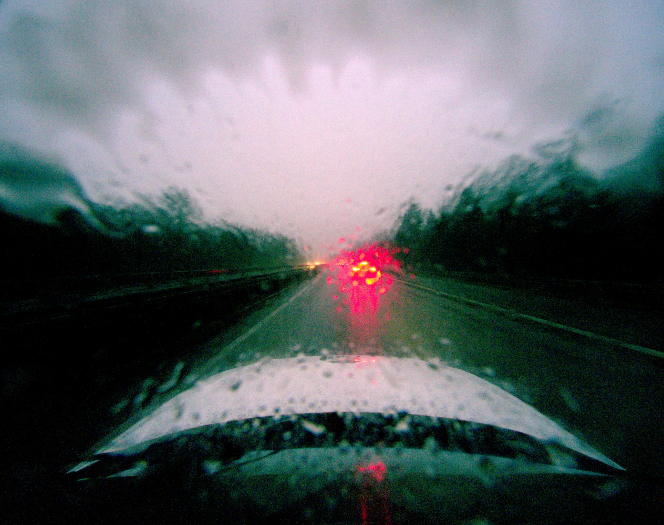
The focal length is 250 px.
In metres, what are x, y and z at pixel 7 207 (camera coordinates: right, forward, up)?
(-26.99, 20.34, 4.35)

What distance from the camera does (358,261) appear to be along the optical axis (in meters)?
18.2

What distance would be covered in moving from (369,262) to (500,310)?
10606 millimetres

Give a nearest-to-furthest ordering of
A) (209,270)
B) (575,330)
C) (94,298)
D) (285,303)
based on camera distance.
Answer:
(94,298)
(575,330)
(209,270)
(285,303)

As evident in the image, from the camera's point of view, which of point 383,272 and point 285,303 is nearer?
point 285,303

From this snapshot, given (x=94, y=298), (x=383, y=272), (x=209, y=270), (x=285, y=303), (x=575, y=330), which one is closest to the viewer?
(x=94, y=298)

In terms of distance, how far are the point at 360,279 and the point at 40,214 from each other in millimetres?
30766

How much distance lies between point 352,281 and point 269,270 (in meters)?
5.93

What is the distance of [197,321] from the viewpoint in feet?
19.2

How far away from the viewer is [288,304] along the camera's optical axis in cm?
953

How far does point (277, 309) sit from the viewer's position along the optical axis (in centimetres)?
840

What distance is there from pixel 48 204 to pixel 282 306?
101ft

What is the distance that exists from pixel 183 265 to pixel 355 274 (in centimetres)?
4053

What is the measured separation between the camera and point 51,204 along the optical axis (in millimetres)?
24072

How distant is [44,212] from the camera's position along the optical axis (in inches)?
939

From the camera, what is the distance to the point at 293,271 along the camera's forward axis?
77.9ft

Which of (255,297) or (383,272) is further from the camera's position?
(383,272)

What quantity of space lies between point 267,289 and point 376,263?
8.37m

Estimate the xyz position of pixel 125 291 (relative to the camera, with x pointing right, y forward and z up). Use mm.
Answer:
(-4237, 4995, -606)

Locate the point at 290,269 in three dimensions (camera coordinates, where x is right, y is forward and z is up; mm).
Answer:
(-4117, 22341, -747)

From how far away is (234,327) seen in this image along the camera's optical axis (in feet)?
20.6

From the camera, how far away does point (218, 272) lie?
8.40 m

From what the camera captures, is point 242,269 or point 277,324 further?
point 242,269
